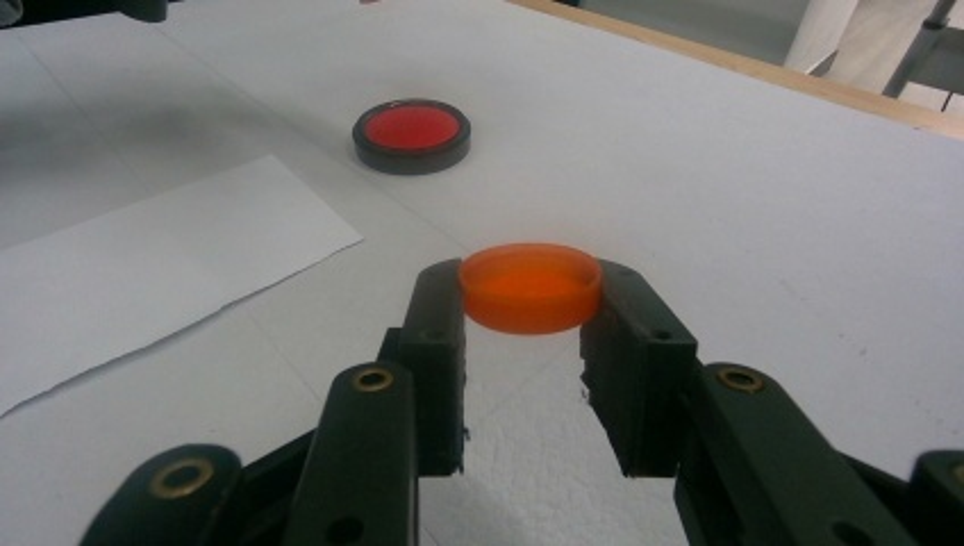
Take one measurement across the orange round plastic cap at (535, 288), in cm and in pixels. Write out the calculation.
Physical size: about 2.6 cm
Opposite edges: (462, 288), (599, 288)
Size in the image = 599 - 462 = 137 px
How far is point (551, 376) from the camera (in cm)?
18.0
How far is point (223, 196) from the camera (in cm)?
25.7
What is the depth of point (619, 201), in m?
0.259
